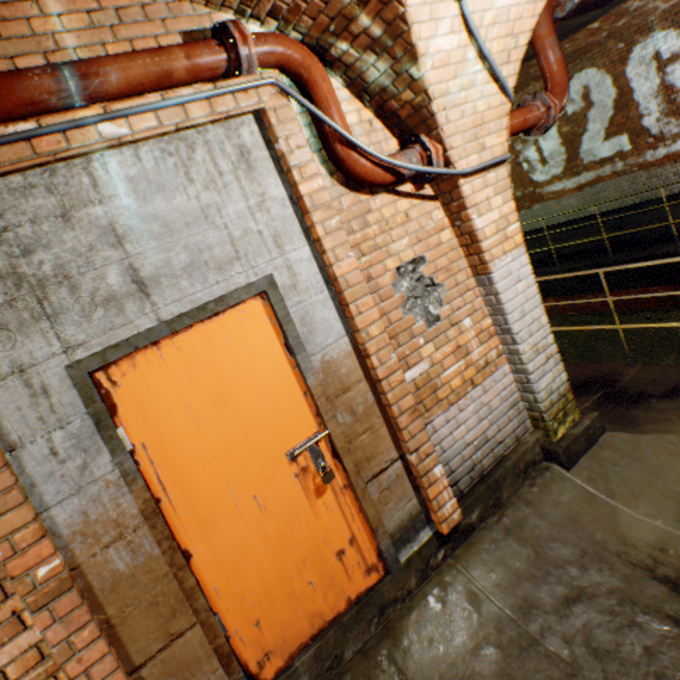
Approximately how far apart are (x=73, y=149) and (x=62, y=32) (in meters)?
0.73

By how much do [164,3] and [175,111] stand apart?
2.53 feet

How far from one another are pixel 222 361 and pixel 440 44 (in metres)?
2.46

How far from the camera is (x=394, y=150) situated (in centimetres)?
342

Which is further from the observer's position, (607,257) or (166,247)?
(607,257)

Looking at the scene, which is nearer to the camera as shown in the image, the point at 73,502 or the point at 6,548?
the point at 6,548

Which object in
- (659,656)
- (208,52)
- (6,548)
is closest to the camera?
(6,548)

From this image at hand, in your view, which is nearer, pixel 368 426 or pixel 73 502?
pixel 73 502

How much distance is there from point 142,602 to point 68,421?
1037 mm

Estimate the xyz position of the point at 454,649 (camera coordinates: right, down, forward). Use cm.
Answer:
(70, 192, 301)

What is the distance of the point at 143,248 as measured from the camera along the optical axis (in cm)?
239

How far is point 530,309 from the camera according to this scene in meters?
3.91

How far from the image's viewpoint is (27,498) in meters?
2.09

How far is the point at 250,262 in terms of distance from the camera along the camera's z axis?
272cm

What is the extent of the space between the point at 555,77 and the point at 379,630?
16.1 ft

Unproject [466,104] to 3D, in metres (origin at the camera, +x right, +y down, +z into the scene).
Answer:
(0.91, -1.73, 3.23)

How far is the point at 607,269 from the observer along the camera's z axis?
548cm

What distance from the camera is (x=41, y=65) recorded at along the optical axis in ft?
7.20

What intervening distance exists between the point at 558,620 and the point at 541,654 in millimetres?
251

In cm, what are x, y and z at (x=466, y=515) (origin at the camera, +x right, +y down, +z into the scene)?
(95, 132, 360)

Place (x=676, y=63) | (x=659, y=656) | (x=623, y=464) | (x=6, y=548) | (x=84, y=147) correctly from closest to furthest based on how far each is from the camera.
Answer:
(x=6, y=548)
(x=84, y=147)
(x=659, y=656)
(x=623, y=464)
(x=676, y=63)

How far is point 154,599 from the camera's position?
2.43m

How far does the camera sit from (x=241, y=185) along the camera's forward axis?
106 inches
